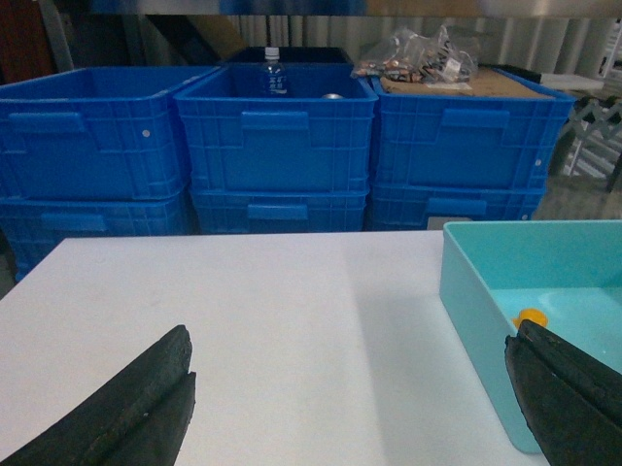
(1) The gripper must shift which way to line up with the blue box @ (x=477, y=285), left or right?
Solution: Right
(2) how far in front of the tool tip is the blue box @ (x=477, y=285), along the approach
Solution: 226 mm
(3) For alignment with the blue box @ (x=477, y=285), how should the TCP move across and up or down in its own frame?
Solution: Right 143 mm; down 156 mm
